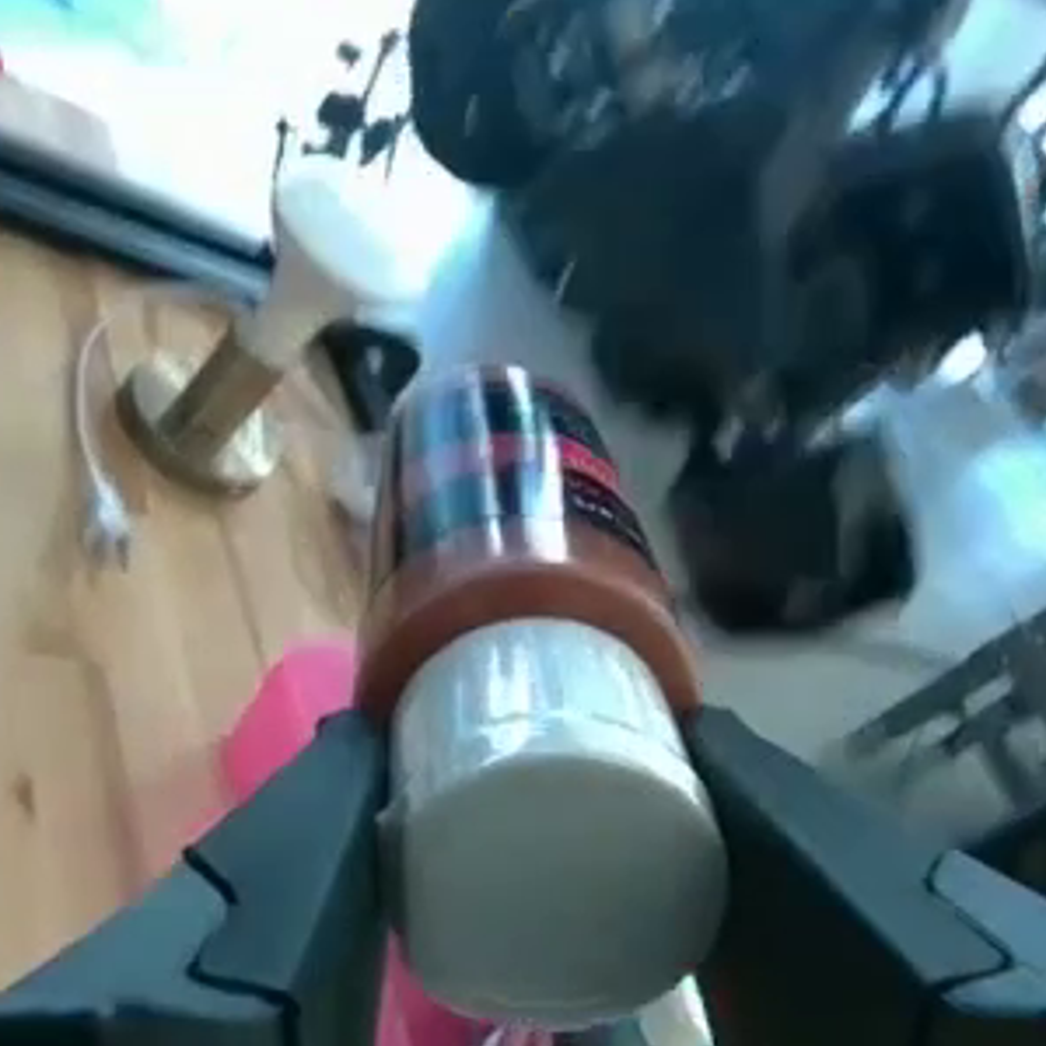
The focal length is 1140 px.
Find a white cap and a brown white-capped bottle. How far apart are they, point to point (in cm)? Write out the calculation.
White cap: at (547, 827), depth: about 8.6 cm
Brown white-capped bottle: at (526, 666), depth: about 9.5 cm
Difference in the image plane: about 1.1 cm
Depth difference = 9.5 - 8.6 = 0.9 cm
Total distance = sqrt(difference in the image plane^2 + depth difference^2) = sqrt(1.1^2 + 0.9^2) = 1.4 cm
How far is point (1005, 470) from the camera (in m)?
5.02
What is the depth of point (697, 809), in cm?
8.6
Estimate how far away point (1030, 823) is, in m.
2.55
